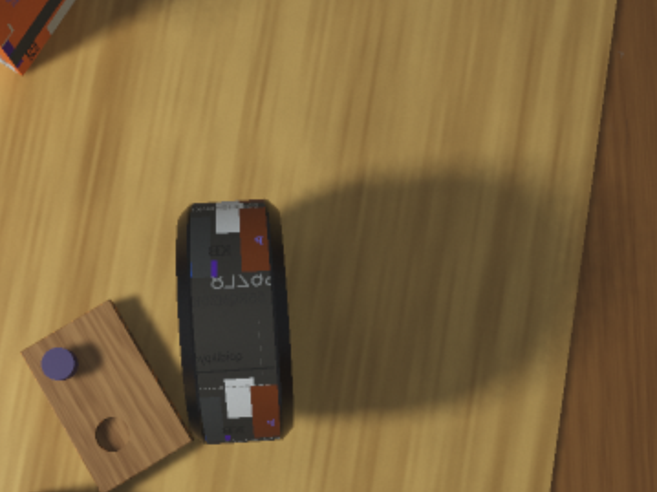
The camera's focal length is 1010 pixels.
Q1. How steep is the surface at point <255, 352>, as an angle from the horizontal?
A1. ~19 degrees

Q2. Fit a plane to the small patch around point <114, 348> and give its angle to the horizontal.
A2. ~0 degrees

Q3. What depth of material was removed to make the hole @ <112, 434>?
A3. ~0.4cm

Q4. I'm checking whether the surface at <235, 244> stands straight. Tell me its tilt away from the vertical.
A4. ~59 degrees

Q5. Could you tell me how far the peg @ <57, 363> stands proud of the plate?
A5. ~0.9cm

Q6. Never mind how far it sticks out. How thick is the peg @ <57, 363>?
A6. ~1.2cm

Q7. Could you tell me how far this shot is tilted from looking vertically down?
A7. ~9 degrees

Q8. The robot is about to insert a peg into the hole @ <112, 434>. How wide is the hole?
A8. ~1.3cm

